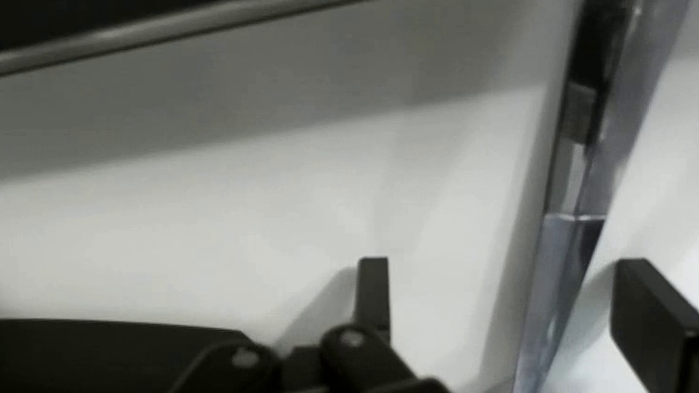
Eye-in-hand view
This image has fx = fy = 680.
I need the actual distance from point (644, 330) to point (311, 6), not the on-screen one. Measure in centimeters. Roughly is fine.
Straight line: 10 cm.
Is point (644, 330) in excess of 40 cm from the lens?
No.
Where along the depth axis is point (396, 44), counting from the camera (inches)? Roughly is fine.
About 5 in from the camera.
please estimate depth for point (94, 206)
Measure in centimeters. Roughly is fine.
17 cm or so.
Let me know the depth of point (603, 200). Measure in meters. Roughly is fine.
It's about 0.15 m away.
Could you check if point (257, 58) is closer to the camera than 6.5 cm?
No.
